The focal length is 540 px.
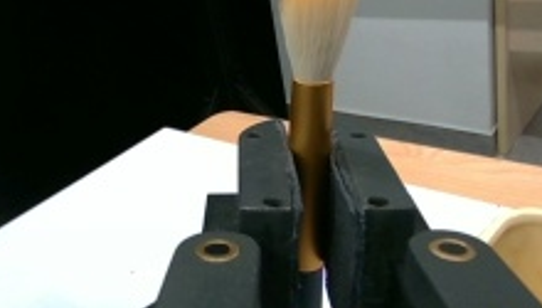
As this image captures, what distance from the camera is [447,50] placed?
1.489 m

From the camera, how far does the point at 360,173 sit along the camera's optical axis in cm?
8.8

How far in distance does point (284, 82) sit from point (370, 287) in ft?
5.239

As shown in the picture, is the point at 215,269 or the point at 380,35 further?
the point at 380,35

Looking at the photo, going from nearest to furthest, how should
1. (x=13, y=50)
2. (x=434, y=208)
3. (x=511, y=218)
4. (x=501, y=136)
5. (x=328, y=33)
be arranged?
1. (x=328, y=33)
2. (x=511, y=218)
3. (x=434, y=208)
4. (x=13, y=50)
5. (x=501, y=136)

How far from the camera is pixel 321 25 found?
0.286 ft

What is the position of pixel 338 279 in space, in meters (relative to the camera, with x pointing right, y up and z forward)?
(0.011, -0.021, 0.090)

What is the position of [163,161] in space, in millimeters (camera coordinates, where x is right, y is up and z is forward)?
(-119, -8, 593)

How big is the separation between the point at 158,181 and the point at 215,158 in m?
0.064

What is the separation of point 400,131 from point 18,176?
3.693ft

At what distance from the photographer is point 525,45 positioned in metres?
1.382

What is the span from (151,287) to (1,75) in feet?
3.573

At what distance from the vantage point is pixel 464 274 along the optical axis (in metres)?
0.066

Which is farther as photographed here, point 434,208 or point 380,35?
point 380,35

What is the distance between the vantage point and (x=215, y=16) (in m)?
1.582

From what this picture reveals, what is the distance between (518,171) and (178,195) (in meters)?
0.312

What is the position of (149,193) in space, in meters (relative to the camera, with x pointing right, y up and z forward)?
(-0.123, -0.039, 0.537)

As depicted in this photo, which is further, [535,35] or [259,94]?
[259,94]

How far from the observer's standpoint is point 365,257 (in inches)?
3.15

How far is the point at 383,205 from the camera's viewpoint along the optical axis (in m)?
0.079

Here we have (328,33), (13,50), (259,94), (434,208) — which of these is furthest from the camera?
(259,94)

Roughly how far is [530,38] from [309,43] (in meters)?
1.463

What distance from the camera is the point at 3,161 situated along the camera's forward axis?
1335 mm
